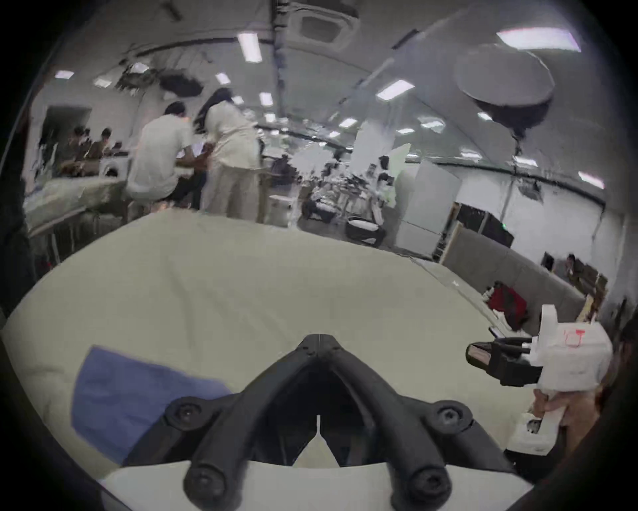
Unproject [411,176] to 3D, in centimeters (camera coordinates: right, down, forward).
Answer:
(168.8, -146.3, 301.4)

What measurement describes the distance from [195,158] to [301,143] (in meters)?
6.552

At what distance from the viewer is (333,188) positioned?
12.864 ft

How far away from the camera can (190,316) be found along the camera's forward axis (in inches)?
12.28

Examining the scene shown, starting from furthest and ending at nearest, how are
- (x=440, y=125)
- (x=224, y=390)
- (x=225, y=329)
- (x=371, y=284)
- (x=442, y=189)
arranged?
(x=440, y=125)
(x=442, y=189)
(x=371, y=284)
(x=225, y=329)
(x=224, y=390)

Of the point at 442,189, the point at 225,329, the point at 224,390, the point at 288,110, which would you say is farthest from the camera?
the point at 288,110

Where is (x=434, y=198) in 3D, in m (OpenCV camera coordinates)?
(2.068, -1.047, 2.926)

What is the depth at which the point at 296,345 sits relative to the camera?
0.337 metres

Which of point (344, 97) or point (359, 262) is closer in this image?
point (359, 262)

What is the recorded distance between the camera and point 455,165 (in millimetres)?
6092

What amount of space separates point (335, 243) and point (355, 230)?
2111mm

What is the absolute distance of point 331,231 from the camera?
10.806 ft

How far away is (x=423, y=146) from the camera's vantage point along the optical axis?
19.129 ft

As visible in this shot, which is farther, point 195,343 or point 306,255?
point 306,255

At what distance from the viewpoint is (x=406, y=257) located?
46.32 inches

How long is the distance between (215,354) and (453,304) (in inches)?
34.84

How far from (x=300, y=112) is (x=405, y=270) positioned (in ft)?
25.864

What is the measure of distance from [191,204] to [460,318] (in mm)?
2050

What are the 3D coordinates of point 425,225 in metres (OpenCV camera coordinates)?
(1.969, -0.576, 3.149)

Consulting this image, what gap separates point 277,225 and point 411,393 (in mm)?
2768

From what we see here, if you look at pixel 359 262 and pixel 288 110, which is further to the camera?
pixel 288 110

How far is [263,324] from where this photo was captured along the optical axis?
0.364 metres

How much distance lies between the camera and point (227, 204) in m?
1.336
